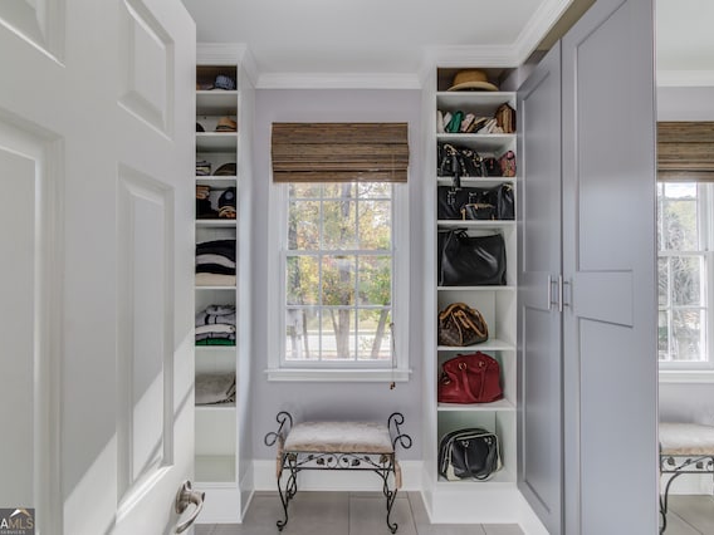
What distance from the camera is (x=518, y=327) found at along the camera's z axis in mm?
2647

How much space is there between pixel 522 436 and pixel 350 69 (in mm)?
2428

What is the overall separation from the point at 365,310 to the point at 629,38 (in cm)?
208

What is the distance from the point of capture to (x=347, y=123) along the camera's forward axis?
304 centimetres

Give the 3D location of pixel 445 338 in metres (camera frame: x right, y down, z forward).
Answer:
(0.52, 0.42, 2.74)

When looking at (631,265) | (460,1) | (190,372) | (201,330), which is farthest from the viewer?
(201,330)

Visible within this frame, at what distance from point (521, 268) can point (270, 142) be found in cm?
176

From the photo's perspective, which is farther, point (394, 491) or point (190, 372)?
point (394, 491)

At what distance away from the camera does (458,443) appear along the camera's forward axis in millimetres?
2658

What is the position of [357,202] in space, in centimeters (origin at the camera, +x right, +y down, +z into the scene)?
(0, -44, 314)

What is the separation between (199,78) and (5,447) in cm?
288

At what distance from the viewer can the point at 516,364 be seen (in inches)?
105

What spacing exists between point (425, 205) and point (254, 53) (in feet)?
4.49

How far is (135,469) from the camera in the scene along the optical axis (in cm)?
79

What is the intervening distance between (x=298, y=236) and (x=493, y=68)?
1.60 meters

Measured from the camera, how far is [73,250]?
613 millimetres

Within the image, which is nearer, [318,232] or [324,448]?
[324,448]

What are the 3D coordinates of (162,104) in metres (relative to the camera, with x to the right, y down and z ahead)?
(-0.39, -0.32, 0.93)

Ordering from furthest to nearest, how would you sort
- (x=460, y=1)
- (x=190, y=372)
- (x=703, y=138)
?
(x=460, y=1) → (x=703, y=138) → (x=190, y=372)

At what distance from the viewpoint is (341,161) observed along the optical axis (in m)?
3.01

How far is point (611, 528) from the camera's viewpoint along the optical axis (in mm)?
1694

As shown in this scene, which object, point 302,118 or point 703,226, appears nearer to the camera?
point 703,226

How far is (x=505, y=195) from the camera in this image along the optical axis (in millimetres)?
2734
